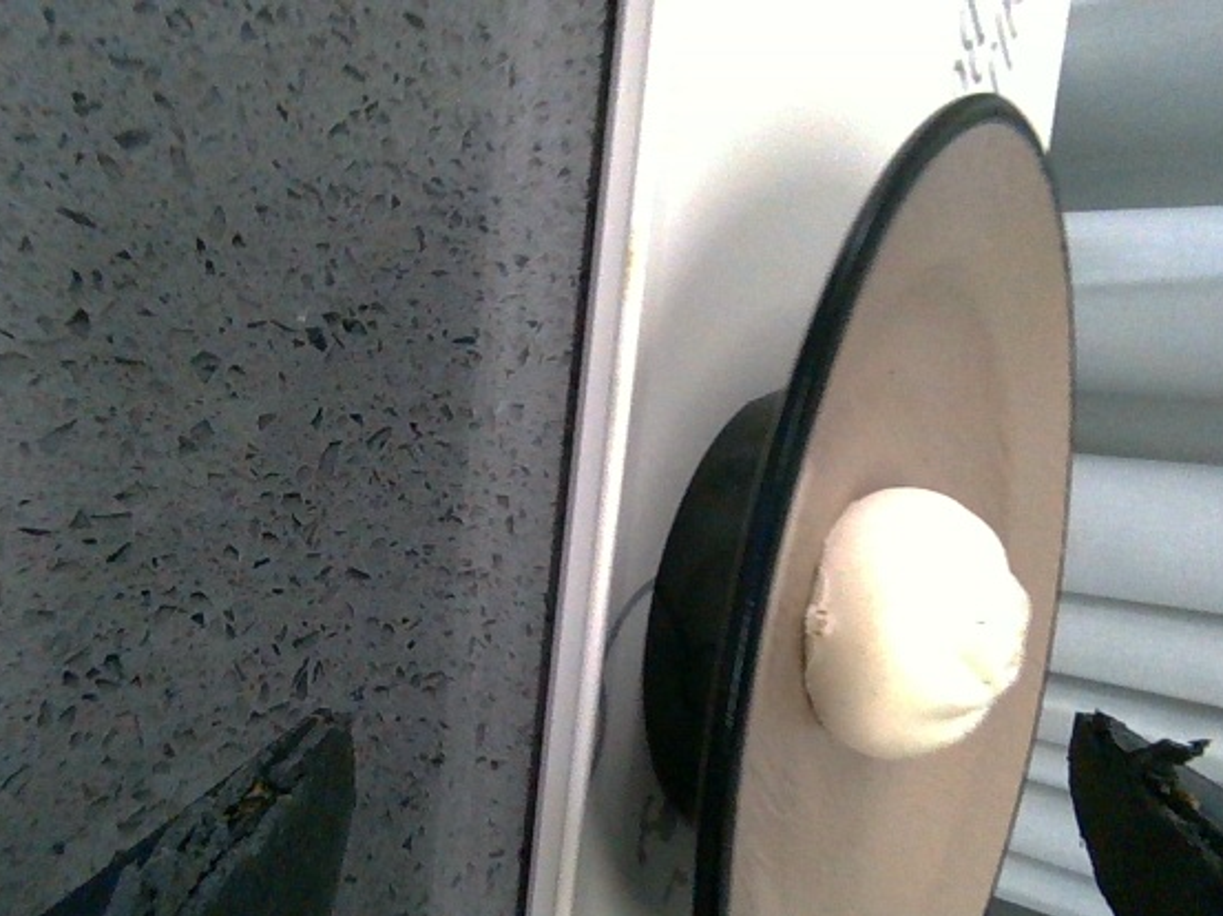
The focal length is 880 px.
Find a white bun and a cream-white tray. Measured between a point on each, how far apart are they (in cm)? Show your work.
White bun: pixel (914, 625), depth ≈ 16.5 cm
Cream-white tray: pixel (799, 131), depth ≈ 20.4 cm
Gap in the image plane ≈ 11.2 cm
Depth gap = 20.4 − 16.5 = 3.9 cm
Distance = √(gap in the image plane² + depth gap²) = √(11.2² + 3.9²) = 11.9 cm
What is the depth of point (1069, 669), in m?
0.381
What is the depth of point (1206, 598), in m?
0.349
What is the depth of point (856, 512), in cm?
17.8
